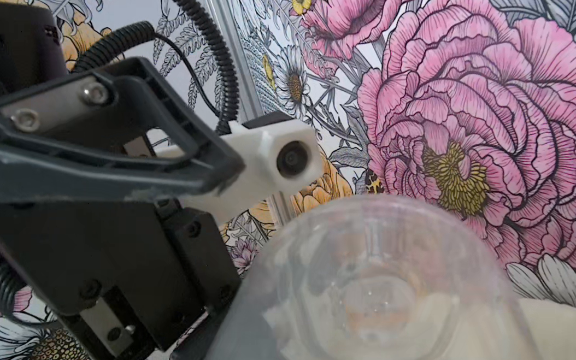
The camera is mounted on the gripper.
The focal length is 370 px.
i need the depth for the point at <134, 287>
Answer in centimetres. Around 15.6 cm.
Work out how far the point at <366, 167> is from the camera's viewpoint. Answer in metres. Around 0.539 m.
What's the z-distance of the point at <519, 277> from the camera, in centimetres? Around 36.7 cm.
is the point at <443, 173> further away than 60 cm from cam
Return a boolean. False
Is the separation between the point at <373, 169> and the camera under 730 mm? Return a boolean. True
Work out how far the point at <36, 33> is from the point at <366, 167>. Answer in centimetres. Around 43.4 cm.
